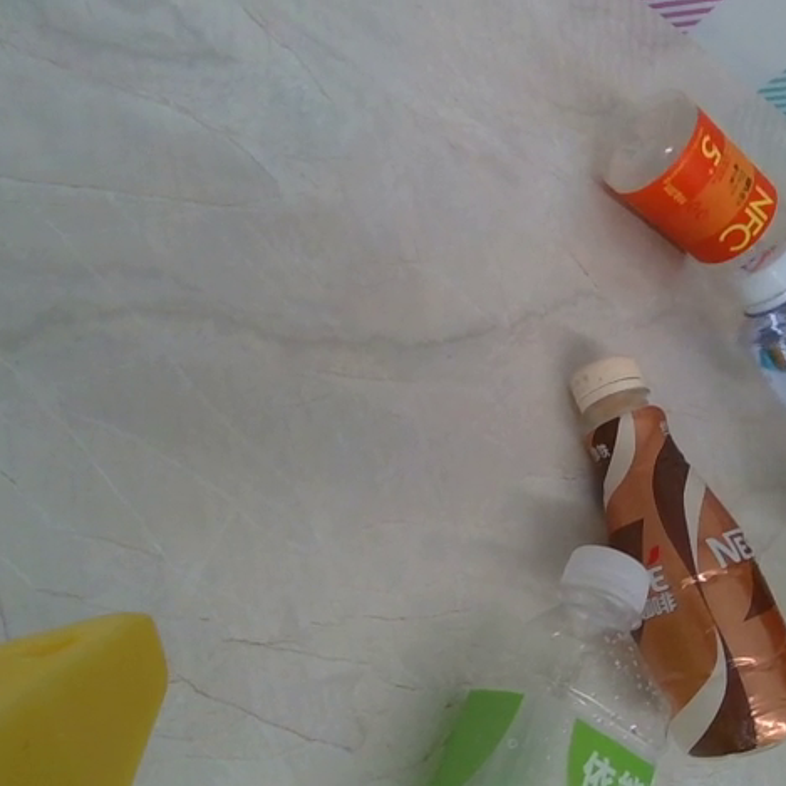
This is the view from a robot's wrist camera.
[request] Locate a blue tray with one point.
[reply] not in frame
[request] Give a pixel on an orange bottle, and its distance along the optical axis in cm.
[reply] 706,183, 33.5 cm
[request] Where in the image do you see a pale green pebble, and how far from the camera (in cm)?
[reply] not in the image
